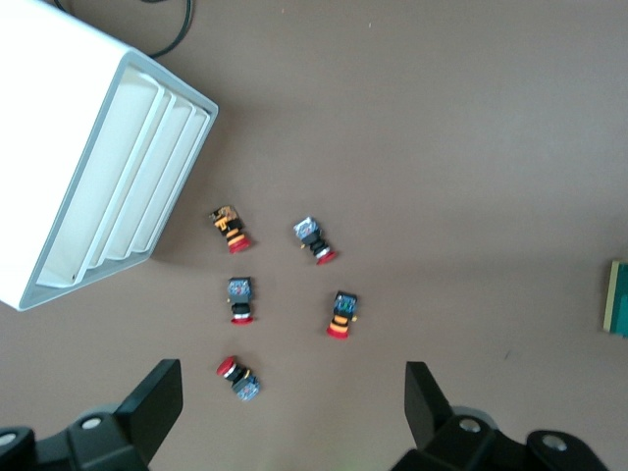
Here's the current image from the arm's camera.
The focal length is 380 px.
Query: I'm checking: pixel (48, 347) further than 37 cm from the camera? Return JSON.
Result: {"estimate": true}
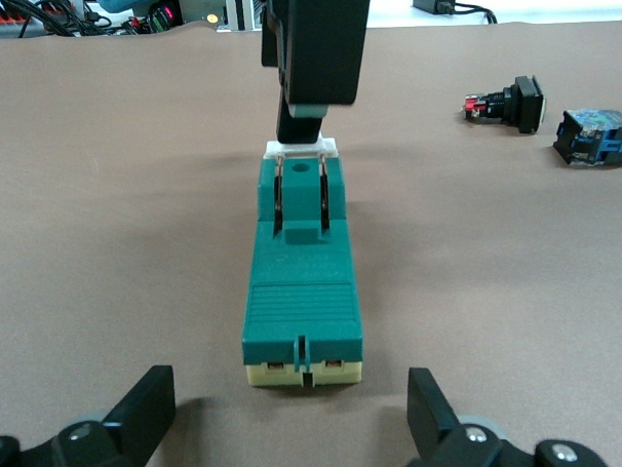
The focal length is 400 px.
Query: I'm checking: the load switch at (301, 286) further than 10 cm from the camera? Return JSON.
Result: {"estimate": true}
